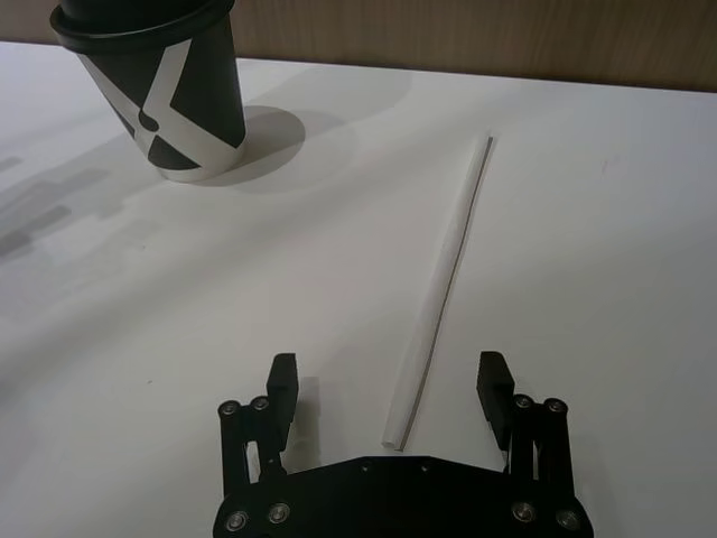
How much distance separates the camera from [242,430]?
14.4 cm

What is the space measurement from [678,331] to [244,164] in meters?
0.257

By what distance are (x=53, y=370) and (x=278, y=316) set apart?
103 mm

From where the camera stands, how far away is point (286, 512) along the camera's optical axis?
0.341ft

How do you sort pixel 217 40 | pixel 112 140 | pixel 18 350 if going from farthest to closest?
pixel 112 140 > pixel 217 40 > pixel 18 350

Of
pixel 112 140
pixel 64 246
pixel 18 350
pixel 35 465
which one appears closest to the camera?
pixel 35 465

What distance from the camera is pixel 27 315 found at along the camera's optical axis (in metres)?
0.218

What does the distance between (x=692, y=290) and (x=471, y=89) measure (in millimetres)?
208

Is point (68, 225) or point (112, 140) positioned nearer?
point (68, 225)

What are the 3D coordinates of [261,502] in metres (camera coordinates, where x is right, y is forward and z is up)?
(-0.024, 0.106, -0.057)

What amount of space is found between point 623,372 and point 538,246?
0.076m

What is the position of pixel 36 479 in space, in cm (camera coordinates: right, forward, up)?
(-12.3, 16.6, -8.0)

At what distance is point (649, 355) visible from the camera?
0.187 meters

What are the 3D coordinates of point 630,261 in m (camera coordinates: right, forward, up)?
(0.137, 0.221, 0.004)

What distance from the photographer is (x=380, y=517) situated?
102 millimetres

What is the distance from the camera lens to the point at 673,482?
0.509 ft

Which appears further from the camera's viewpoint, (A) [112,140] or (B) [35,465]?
(A) [112,140]

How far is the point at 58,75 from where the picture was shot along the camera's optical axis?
1.288 feet

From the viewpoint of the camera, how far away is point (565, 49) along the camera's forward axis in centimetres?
32.1

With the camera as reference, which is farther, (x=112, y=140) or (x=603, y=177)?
(x=112, y=140)

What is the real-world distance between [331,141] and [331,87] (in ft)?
0.238

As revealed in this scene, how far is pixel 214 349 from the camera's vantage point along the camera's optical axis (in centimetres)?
20.0

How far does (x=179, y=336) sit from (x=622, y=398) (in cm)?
19.3
